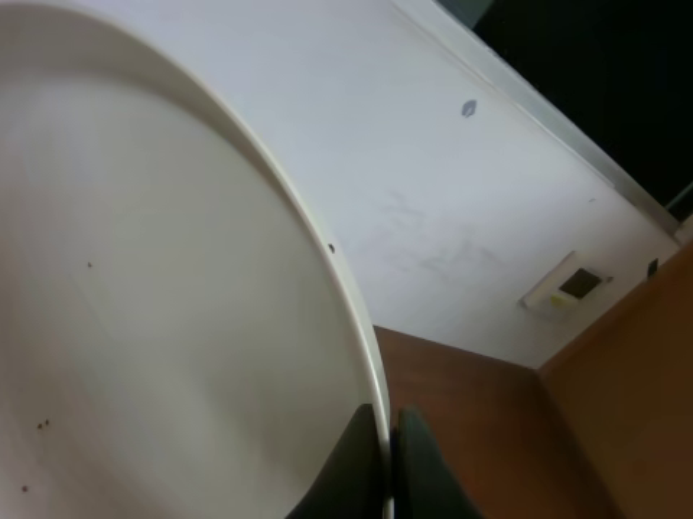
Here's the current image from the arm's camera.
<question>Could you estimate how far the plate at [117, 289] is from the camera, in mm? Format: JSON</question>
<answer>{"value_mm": 130}</answer>
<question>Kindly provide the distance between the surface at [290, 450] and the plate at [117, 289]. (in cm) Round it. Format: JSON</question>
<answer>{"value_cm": 6}</answer>
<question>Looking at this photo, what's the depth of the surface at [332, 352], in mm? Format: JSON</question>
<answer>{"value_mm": 105}</answer>
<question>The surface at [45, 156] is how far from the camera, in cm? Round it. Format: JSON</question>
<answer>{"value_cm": 13}</answer>
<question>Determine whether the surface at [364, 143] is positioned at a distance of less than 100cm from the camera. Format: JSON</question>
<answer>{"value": true}</answer>
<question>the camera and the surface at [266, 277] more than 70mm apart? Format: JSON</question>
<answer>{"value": true}</answer>
